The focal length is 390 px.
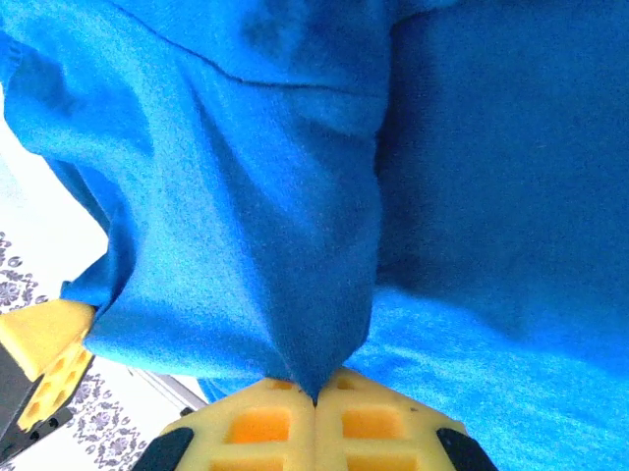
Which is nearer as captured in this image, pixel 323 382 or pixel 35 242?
pixel 323 382

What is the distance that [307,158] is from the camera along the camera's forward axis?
77 millimetres

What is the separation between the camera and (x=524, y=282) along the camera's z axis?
8.0 cm

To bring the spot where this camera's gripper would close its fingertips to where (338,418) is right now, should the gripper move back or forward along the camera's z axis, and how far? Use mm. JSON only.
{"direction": "back", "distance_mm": 26}

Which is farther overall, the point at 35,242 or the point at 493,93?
the point at 35,242

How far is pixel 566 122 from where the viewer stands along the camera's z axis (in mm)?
61

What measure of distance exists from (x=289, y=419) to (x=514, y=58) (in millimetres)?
71

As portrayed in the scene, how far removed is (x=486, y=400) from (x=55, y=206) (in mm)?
388

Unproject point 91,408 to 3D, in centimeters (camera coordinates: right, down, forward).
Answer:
(-32.6, 24.8, 56.0)

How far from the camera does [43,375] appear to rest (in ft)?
0.56

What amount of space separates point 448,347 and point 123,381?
618 mm

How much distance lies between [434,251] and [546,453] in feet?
0.21

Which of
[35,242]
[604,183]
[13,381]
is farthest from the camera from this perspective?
[35,242]

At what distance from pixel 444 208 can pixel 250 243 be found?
0.139ft

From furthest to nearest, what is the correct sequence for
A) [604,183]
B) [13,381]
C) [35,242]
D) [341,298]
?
[35,242], [13,381], [341,298], [604,183]

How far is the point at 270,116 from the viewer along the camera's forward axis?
0.08m

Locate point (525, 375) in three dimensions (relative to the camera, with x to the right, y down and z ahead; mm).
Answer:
(50, 32, 92)

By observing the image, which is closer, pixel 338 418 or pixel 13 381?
pixel 338 418

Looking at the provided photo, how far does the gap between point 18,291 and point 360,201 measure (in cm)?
55.3

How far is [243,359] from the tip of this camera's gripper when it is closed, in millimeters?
19

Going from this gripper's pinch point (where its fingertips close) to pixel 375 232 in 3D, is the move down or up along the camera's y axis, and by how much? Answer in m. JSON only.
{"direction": "up", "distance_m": 0.037}

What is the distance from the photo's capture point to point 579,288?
7.4 cm

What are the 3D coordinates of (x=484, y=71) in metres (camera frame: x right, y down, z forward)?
(0.028, -0.028, 0.064)

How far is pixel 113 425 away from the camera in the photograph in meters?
0.59

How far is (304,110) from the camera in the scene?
7.5 cm

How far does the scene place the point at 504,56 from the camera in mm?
61

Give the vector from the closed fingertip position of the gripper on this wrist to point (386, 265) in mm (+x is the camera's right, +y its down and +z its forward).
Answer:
(18, -29, 8)
